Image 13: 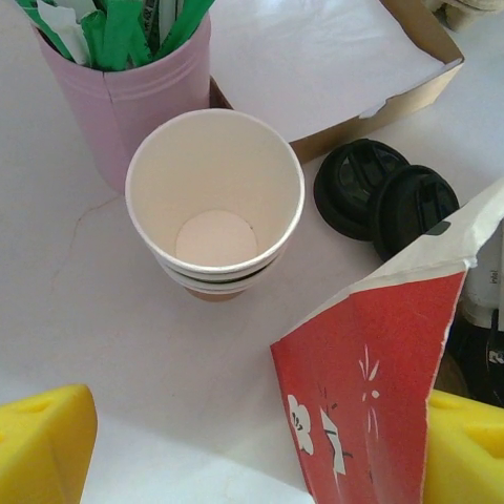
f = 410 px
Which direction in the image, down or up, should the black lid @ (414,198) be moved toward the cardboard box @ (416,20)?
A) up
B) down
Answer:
A
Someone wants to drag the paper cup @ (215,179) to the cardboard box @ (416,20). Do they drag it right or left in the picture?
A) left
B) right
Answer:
B
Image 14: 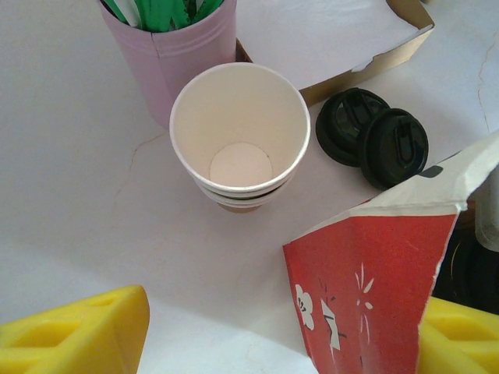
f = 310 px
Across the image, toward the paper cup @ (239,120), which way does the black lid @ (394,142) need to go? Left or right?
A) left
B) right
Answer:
A
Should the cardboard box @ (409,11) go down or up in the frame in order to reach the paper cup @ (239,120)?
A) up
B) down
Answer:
B
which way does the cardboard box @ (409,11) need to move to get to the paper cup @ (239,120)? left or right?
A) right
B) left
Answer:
B
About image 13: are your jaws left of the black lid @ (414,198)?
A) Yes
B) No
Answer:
A
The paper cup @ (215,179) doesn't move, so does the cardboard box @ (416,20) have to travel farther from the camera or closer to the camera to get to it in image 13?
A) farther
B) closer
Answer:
B
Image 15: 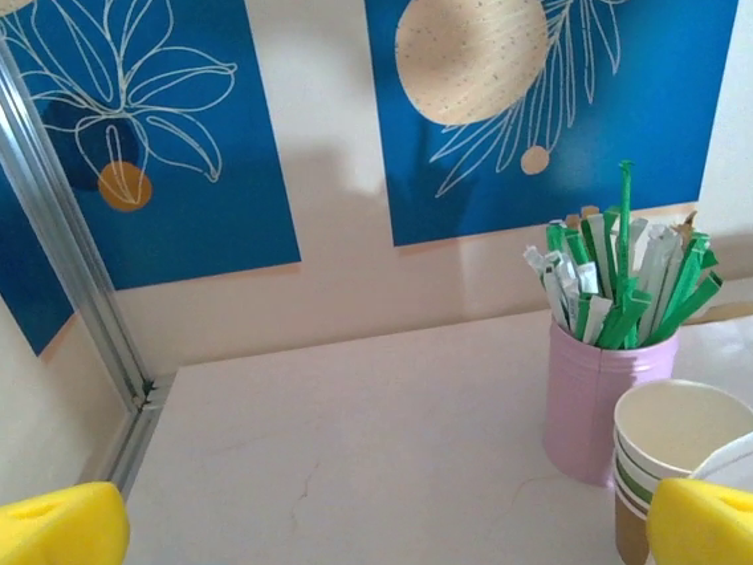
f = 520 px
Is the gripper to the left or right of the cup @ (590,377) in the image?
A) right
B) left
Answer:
B
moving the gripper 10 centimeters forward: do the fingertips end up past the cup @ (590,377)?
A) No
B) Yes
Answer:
A
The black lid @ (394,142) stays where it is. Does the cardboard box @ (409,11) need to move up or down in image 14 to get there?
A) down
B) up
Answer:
A
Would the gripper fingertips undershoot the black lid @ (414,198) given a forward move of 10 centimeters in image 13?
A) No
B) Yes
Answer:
B
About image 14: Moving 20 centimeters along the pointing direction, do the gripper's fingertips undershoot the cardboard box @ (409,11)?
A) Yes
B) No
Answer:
A
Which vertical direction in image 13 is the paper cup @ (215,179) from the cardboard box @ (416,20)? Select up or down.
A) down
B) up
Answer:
A
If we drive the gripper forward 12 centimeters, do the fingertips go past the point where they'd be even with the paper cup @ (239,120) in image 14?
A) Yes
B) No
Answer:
B
